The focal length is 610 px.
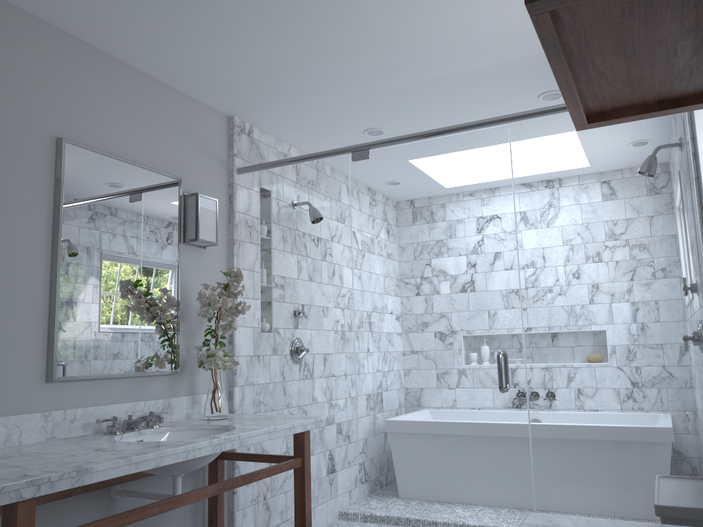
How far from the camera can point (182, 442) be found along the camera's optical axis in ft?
7.13

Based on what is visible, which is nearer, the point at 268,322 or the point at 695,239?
the point at 695,239

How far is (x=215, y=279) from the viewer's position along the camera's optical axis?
3.29 meters

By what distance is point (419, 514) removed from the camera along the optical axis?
5294 millimetres

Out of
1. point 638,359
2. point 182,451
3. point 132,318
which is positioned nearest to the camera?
point 182,451

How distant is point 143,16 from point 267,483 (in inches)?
171

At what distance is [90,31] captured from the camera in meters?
2.57

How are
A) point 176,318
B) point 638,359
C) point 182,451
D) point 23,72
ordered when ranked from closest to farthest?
1. point 182,451
2. point 23,72
3. point 176,318
4. point 638,359

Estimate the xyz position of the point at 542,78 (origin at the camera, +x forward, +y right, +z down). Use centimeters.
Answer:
(314, 99, -96)

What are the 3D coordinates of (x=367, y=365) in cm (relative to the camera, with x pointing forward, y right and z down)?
(659, 17, 110)

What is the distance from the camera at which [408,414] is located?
20.9 feet

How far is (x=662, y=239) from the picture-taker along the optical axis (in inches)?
269

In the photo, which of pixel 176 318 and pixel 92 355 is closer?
pixel 92 355

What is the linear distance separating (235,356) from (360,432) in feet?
10.4

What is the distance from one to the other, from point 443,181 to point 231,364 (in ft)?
18.2

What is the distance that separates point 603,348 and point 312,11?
5232mm

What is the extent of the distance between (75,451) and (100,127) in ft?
4.62

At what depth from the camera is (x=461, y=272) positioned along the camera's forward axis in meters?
7.30

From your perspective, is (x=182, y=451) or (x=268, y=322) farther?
(x=268, y=322)

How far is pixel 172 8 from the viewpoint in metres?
2.42

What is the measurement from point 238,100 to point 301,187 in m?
4.22

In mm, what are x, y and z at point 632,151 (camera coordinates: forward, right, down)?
(7128, 3292, -1314)

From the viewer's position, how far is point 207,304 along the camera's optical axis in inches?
115
